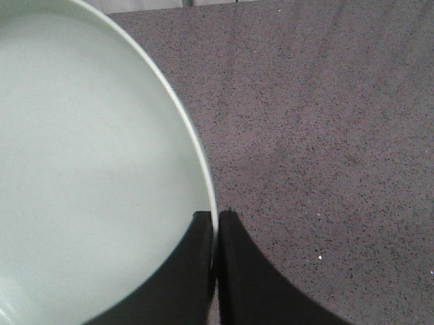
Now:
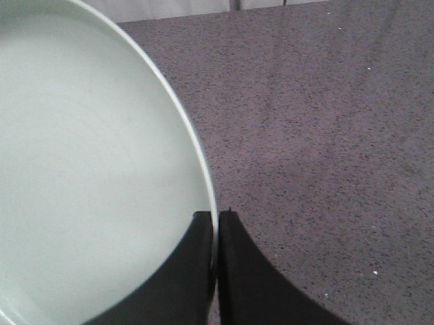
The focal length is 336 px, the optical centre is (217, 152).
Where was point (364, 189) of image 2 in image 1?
[310, 180]
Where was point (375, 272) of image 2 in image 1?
[320, 257]
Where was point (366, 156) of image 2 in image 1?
[312, 147]
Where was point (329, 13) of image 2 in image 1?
[279, 11]
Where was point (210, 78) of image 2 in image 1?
hidden
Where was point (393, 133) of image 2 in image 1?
[337, 125]
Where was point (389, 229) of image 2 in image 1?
[333, 216]
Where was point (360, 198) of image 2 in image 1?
[306, 188]
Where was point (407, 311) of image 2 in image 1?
[349, 292]
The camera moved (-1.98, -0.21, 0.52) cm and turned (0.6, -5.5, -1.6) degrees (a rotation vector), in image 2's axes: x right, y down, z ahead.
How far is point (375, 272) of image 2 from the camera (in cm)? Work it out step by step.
Match in image 1: (320, 257)
Lens distortion: small
Corrected for the turn = (320, 257) rotated by (-0.6, 5.5, 1.6) degrees = (354, 268)
Disparity in x = 354 - 375 = -21 px
Pixels from centre = 354 - 217 = 137 px
Depth = (focal length * move right - pixels from centre * move ahead) / disparity = (336 * (-1.98) - 137 * 0.52) / (-21) = (-665.28 - 71.24) / (-21) = -736.52 / (-21) = 35.1 cm
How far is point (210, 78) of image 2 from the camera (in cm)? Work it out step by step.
Match in image 1: hidden, so can't triangulate
Depth ~ 53.3 cm
